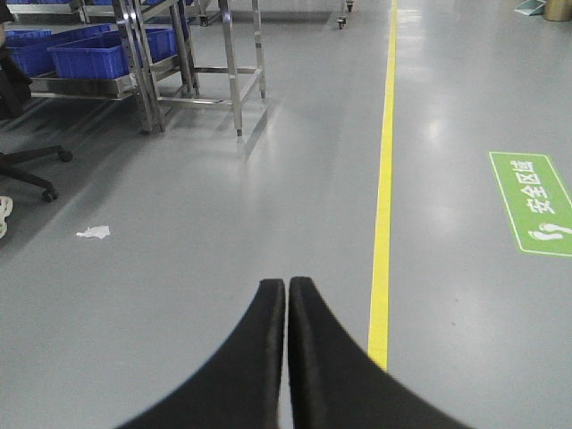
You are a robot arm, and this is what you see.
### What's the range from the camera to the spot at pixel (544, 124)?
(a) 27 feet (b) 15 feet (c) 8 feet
c

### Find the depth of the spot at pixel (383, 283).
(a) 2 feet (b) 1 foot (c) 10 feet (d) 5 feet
d

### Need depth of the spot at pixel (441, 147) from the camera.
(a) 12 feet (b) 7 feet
b

